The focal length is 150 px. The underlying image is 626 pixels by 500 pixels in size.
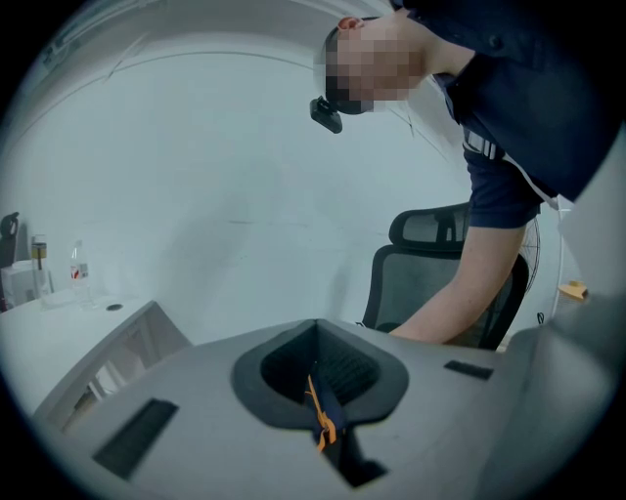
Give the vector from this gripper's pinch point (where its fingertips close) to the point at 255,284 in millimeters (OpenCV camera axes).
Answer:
(-233, 92, 440)

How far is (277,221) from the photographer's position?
1.885ft

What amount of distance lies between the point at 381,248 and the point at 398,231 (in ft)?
0.358

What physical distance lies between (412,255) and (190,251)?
0.811 meters

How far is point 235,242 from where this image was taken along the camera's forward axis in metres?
0.516

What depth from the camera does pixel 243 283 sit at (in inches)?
20.93

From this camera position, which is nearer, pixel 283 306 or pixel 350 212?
pixel 283 306

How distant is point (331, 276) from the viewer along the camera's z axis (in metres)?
0.683

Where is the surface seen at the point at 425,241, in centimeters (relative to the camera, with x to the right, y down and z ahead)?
(38.7, -2.1, 43.2)

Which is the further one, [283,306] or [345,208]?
[345,208]

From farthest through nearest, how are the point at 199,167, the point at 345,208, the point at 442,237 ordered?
the point at 345,208, the point at 199,167, the point at 442,237

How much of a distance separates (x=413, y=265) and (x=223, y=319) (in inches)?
29.50

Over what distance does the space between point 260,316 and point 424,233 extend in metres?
0.703

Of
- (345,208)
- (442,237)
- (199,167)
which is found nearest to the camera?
(442,237)

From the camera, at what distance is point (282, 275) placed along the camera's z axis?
0.591m

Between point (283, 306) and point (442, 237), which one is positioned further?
point (283, 306)

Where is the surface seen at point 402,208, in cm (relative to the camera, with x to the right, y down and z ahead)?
(60.9, -26.9, 89.4)

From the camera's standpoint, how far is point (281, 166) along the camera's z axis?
568 mm

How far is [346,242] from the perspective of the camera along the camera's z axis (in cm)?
71.1

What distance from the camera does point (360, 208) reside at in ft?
2.427

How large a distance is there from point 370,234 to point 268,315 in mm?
647

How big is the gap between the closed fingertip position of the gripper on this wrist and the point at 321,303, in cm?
59.6

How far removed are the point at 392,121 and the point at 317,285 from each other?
4.445ft

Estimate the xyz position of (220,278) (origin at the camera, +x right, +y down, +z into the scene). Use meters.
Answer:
(-0.349, 0.117, 0.498)

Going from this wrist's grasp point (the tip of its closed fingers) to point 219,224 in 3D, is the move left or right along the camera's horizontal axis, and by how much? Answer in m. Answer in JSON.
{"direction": "left", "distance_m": 0.354}

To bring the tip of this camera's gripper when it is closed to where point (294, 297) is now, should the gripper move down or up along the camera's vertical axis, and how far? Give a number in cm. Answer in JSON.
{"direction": "down", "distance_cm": 16.1}

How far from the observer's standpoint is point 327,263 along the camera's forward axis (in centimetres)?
67.1
